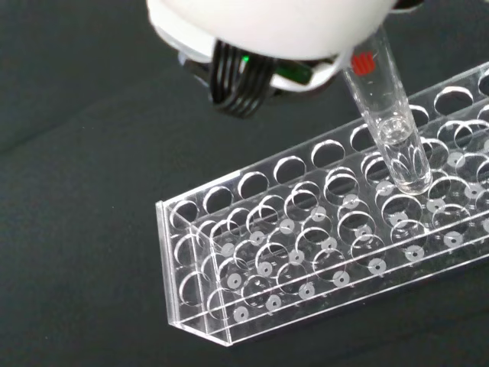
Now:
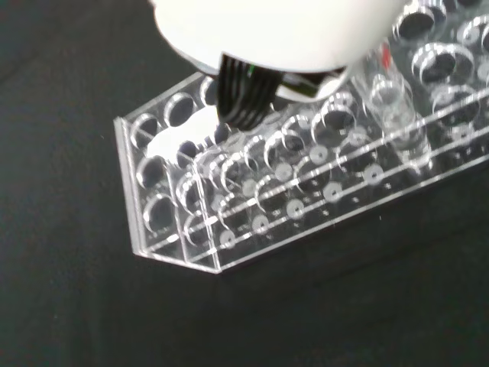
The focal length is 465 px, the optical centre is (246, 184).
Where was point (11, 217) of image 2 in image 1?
[25, 278]
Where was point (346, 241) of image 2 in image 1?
[350, 325]
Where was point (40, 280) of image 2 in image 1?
[49, 342]
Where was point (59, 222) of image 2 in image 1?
[74, 286]
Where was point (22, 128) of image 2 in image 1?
[44, 193]
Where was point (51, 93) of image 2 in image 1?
[77, 164]
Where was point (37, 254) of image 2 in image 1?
[48, 316]
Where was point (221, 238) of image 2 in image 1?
[235, 313]
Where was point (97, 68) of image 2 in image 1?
[124, 147]
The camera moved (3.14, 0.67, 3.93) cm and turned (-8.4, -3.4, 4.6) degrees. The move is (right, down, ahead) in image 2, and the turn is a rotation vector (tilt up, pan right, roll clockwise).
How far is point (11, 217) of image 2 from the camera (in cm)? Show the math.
Match in image 1: (25, 278)
Lens distortion: small
Without the rotation = (25, 278) rotated by (8.4, 3.4, -4.6) degrees = (67, 223)
Parallax in x = 67 - 11 = 56 px
Pixels from centre = 67 - 246 = -179 px
Depth = (focal length · move right - pixels from centre · move ahead) / parallax = (465 · 3.14 - (-179) · 3.93) / 56 = (1460.1 - (-703.47)) / 56 = 2163.57 / 56 = 38.6 cm
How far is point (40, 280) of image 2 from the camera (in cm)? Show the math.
Match in image 1: (49, 342)
Lens distortion: small
Without the rotation = (49, 342) rotated by (8.4, 3.4, -4.6) degrees = (97, 280)
Parallax in x = 97 - 40 = 57 px
Pixels from centre = 97 - 246 = -149 px
Depth = (focal length · move right - pixels from centre · move ahead) / parallax = (465 · 3.14 - (-149) · 3.93) / 57 = (1460.1 - (-585.57)) / 57 = 2045.67 / 57 = 35.9 cm
